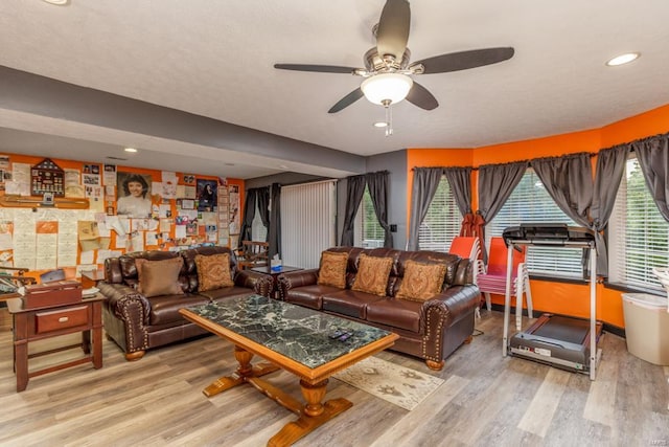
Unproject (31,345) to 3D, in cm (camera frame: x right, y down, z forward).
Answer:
(-325, 131, 346)

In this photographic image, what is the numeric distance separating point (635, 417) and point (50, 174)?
25.0 feet

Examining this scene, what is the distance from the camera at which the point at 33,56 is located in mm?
2229

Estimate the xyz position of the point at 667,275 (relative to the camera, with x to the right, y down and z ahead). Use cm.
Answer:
(260, 41, 252)

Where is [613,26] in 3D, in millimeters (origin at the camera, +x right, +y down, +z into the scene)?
(1655, -1168, 1914)

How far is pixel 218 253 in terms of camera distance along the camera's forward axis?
430cm

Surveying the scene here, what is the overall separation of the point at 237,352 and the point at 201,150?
2340 millimetres

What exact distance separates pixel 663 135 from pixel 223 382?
15.4ft

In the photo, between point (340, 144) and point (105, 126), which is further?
point (340, 144)

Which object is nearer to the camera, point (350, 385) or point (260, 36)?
point (260, 36)

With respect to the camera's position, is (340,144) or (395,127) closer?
(395,127)

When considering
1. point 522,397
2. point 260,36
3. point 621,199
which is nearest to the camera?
point 260,36

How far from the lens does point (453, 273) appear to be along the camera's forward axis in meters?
3.60

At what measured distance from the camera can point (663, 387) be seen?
8.46 ft

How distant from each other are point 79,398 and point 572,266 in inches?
215

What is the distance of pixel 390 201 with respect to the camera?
5.20 metres

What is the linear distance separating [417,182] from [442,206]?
0.59 metres

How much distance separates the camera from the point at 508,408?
2.32 m

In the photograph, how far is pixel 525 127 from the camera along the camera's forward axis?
12.8ft

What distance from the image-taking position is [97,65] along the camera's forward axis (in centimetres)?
237

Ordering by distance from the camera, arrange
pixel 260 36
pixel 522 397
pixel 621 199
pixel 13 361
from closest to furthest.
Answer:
pixel 260 36 → pixel 522 397 → pixel 13 361 → pixel 621 199

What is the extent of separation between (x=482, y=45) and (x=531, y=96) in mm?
1202

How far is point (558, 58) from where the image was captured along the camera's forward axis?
7.47 feet
